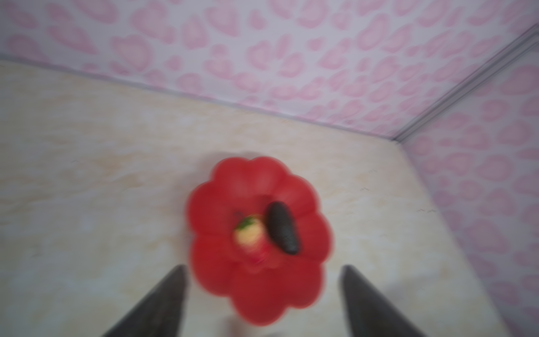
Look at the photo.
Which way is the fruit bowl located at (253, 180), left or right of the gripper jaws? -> From what I can see, left.
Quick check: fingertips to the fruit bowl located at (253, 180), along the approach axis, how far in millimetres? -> Looks like 270 mm.
